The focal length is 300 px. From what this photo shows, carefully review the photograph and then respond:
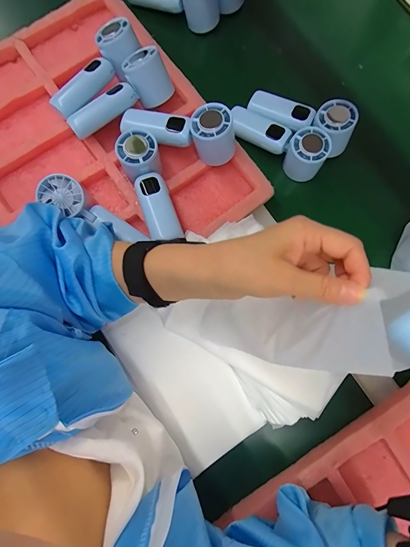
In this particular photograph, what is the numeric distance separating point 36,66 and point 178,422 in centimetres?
53.5

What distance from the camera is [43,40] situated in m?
0.43

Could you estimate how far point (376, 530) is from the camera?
0.27m

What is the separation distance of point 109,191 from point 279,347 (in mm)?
308

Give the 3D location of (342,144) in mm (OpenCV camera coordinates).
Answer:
(195, -183, 418)

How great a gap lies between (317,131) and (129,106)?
0.25 m

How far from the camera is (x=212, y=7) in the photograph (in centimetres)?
43.9

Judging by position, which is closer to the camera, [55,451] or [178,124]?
[55,451]

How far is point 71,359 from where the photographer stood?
0.24 metres

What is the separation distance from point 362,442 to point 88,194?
0.47 meters

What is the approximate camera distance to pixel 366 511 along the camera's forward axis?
0.948ft

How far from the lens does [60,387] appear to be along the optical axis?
22.9 cm

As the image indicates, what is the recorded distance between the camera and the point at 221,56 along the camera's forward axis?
1.793 ft

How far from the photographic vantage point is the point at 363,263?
217 millimetres

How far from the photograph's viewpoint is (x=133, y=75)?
0.38 meters

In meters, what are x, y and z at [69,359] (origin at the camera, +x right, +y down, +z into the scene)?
(-0.111, 0.070, 0.242)

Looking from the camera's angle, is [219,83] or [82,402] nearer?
[82,402]

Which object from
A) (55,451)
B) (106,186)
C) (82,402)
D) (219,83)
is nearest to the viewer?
(55,451)

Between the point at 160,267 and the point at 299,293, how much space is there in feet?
0.38

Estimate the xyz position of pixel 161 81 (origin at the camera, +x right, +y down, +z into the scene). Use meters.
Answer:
(-0.058, -0.255, 0.394)

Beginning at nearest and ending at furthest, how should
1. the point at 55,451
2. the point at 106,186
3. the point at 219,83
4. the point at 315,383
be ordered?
the point at 55,451 < the point at 315,383 < the point at 106,186 < the point at 219,83

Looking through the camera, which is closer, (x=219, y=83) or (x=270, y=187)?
(x=270, y=187)

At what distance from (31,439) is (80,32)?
531mm
